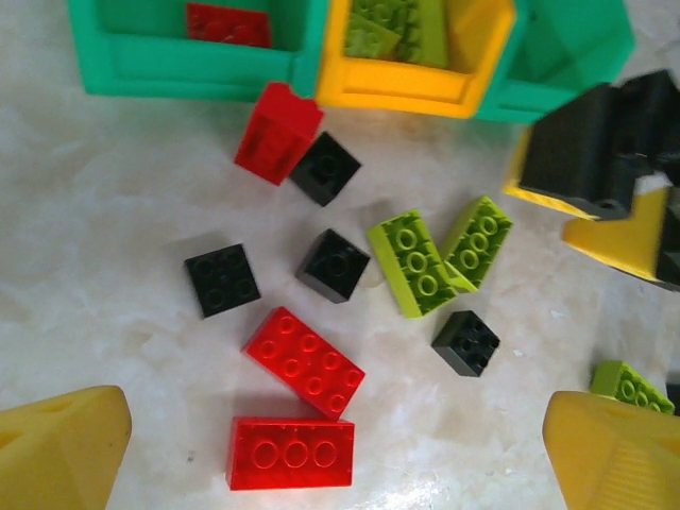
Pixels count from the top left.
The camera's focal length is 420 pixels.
Is the pointing axis of your fingers within 5 cm of the orange-yellow plastic bin seen at 480,26? (yes/no)
=> No
What's the left-right and up-down distance between where the gripper is pointing and the green open-top plastic bin seen at 135,48? A rough figure will do. Tell me briefly.
=> Shift it 10 cm to the left and 8 cm up.
How far the fingers are from the red lego seen at 287,347? A rough figure will do. Tell me briefly.
=> 13 cm.
Along the gripper's forward direction, how far do the fingertips have left to the green open-top plastic bin seen at 135,48? A rough figure will do. Tell me briefly.
=> Around 16 cm to go.
Range to the orange-yellow plastic bin seen at 480,26? A rough figure will do. Tell me briefly.
=> It's about 27 cm away.
